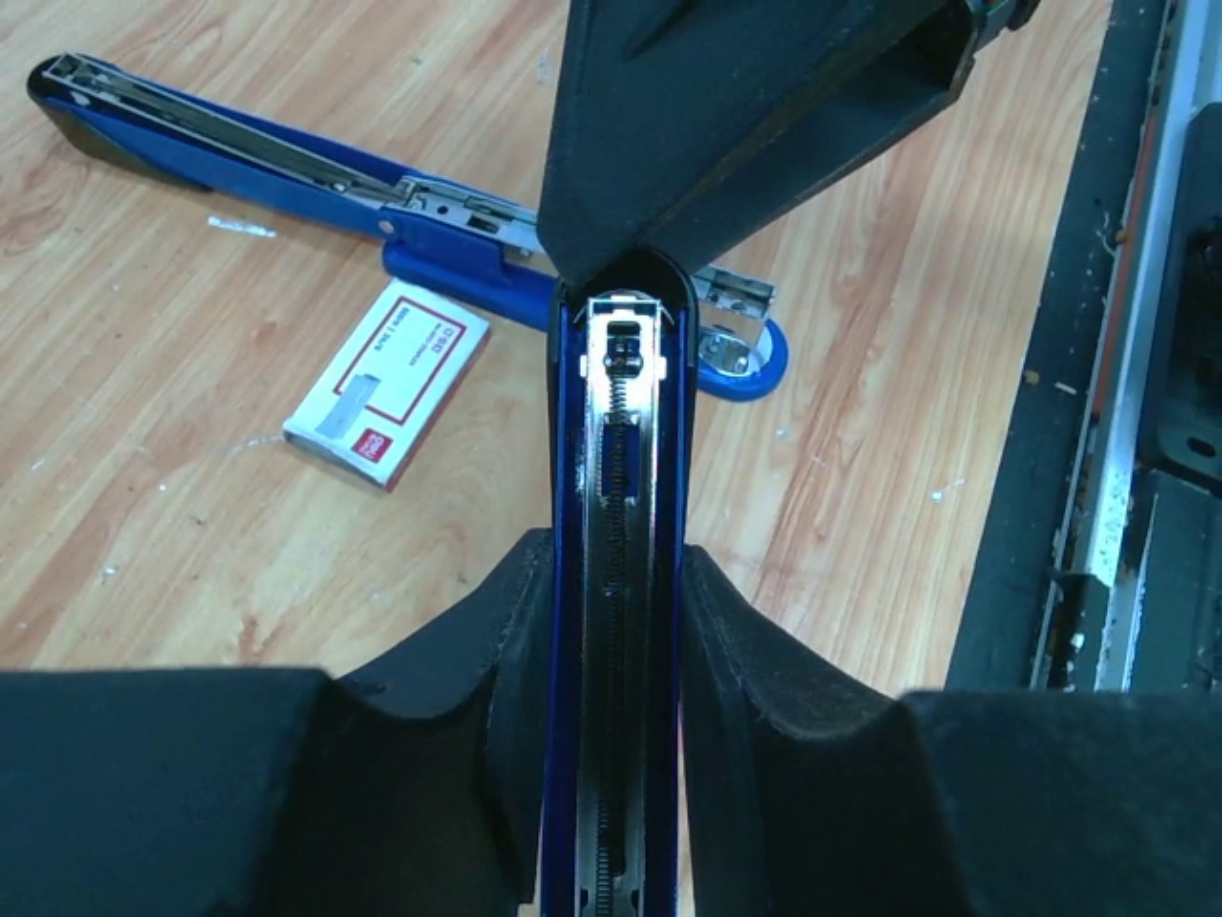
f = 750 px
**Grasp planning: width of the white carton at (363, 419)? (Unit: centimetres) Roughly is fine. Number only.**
4

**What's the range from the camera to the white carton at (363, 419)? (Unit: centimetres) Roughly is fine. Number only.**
24

